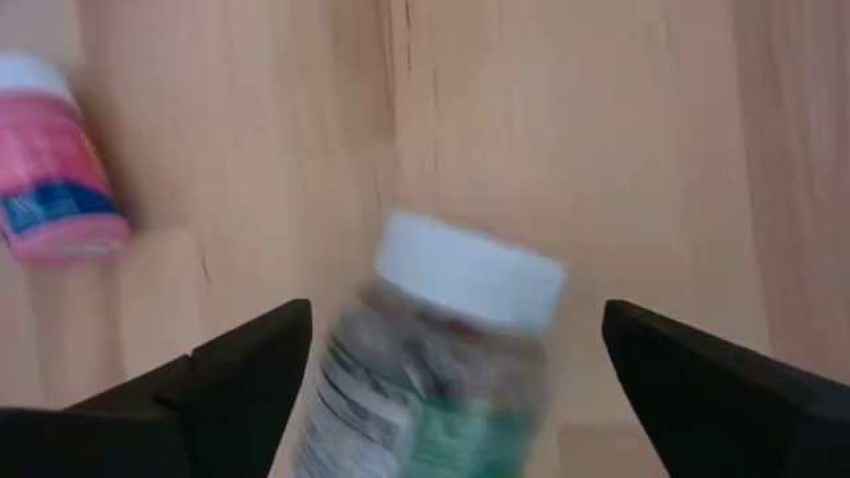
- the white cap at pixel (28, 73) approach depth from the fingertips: 8.1 centimeters
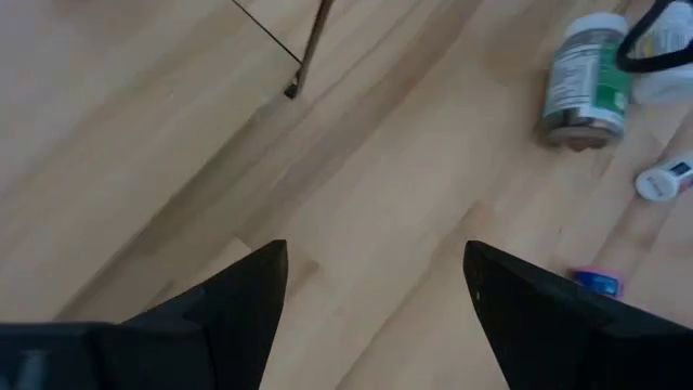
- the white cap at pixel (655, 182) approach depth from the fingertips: 23.9 centimeters
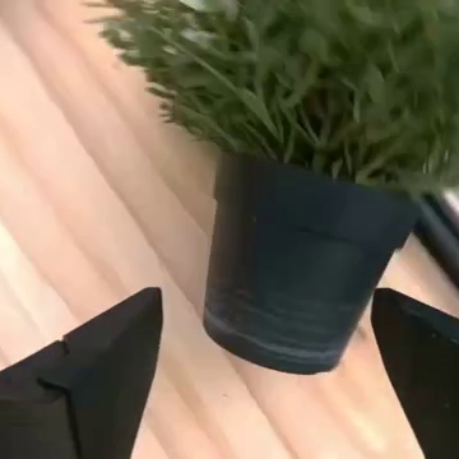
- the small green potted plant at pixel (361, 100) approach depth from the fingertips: 5.2 centimeters
